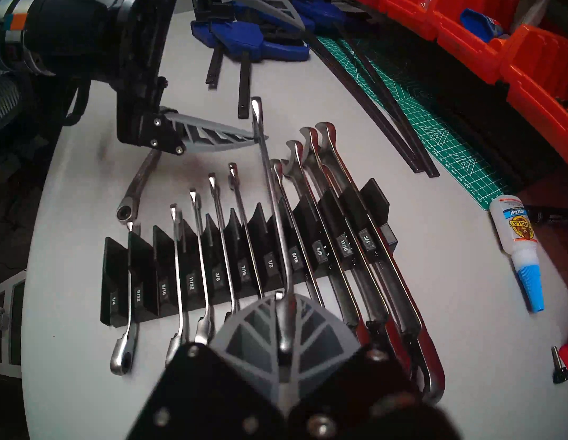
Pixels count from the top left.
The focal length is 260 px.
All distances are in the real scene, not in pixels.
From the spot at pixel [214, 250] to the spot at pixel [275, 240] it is 45 millimeters.
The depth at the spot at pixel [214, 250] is 185 millimeters.
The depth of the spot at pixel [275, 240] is 186 millimeters.
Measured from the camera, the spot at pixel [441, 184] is 249 millimeters away.
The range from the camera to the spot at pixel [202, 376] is 64 millimeters.
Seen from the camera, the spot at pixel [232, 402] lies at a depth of 56 millimeters.
